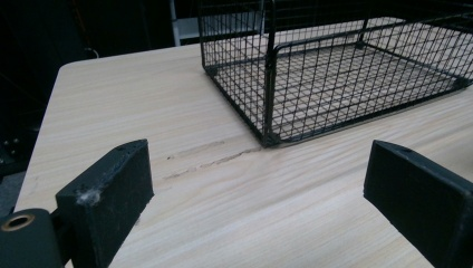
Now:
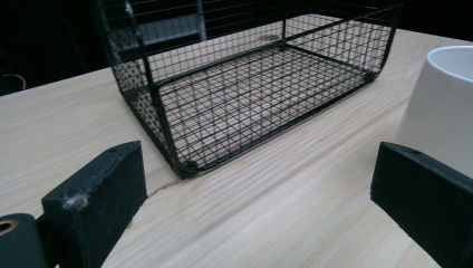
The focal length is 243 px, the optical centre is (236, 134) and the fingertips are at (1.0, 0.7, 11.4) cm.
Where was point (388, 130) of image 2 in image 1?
out of view
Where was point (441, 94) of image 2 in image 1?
out of view
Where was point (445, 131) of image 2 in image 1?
out of view
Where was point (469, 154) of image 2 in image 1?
out of view
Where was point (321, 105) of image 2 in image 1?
[407, 102]
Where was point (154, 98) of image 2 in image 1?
[270, 60]
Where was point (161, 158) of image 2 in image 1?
[244, 126]
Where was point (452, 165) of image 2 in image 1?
out of view
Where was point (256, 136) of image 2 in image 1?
[338, 121]
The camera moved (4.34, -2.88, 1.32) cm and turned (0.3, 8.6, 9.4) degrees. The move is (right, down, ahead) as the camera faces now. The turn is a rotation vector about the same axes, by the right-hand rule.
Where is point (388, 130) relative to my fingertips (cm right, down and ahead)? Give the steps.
In image 1: out of view, so can't triangulate
Estimated depth ~ 26.2 cm
Right of the camera ~ 16.6 cm
Down from the camera ~ -0.5 cm
Offset = (right, down, depth) - fingertips = (16.6, -0.5, 26.2) - (1.0, 0.7, 11.4) = (15.6, -1.2, 14.8) cm
Would closing now pinch that exact spot? no
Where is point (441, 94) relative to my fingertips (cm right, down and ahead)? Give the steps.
In image 1: out of view, so can't triangulate
Estimated depth ~ 14.7 cm
Right of the camera = (x - centre x) * depth / focal length = (441 - 236) * 14.7 / 243 = 12.4 cm
Down from the camera = (y - centre y) * depth / focal length = (94 - 134) * 14.7 / 243 = -2.4 cm
Offset = (right, down, depth) - fingertips = (12.4, -2.4, 14.7) - (1.0, 0.7, 11.4) = (11.4, -3.1, 3.3) cm
Would closing now pinch that exact spot? no
